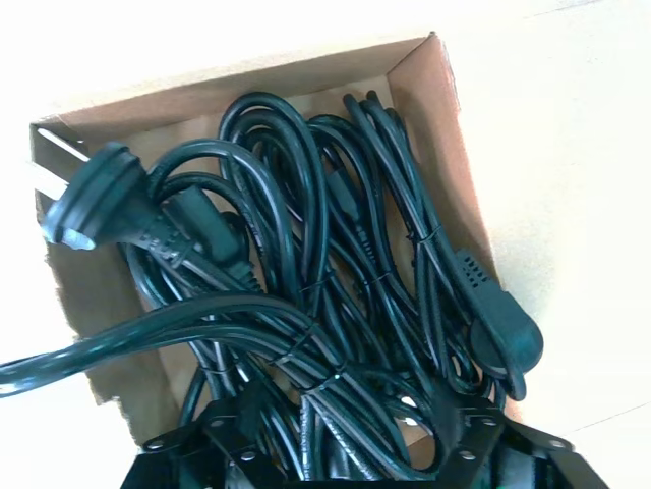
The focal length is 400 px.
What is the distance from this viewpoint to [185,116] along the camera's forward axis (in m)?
0.219

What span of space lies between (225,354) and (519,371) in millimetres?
135

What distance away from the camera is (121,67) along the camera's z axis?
7.93 inches

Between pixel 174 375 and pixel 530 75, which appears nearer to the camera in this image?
pixel 530 75

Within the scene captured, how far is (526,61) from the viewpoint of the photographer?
20.4 cm

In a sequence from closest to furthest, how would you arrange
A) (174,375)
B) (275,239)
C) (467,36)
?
(275,239) → (467,36) → (174,375)

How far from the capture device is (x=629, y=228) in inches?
8.78

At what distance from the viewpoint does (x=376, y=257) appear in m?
0.214

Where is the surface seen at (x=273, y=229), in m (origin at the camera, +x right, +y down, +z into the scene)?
(-0.024, -0.007, 0.176)

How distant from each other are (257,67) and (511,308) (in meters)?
0.166

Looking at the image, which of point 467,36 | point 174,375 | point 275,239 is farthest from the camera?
point 174,375

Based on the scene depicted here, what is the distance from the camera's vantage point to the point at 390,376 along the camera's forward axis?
0.202m

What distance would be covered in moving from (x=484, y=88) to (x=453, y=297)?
10.7 centimetres

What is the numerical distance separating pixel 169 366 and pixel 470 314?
169mm

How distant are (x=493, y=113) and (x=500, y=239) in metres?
0.064

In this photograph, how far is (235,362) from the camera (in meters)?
0.180

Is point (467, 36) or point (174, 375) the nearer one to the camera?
point (467, 36)

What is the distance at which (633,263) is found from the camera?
0.225 meters

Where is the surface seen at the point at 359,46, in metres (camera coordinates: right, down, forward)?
(0.016, -0.098, 0.194)

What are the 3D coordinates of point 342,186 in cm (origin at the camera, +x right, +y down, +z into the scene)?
(0.8, -3.1, 21.0)

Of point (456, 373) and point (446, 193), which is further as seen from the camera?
point (446, 193)

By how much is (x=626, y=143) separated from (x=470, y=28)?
4.34 inches

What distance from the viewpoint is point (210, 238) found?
159mm
